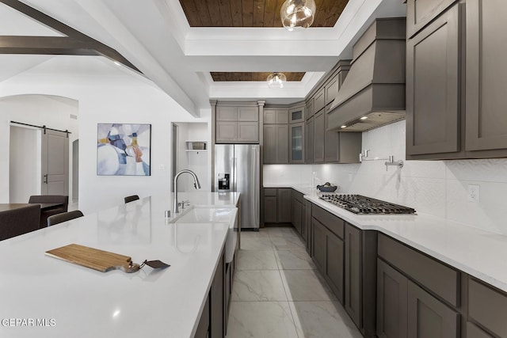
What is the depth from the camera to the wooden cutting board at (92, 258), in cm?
98.5
